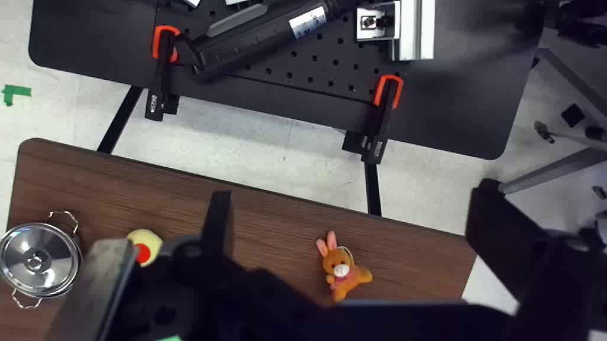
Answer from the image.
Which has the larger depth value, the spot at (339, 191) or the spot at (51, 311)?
the spot at (339, 191)

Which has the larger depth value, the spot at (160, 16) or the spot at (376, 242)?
the spot at (376, 242)

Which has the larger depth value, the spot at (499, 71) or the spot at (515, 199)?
the spot at (515, 199)

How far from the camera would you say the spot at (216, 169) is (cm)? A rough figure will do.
123 cm

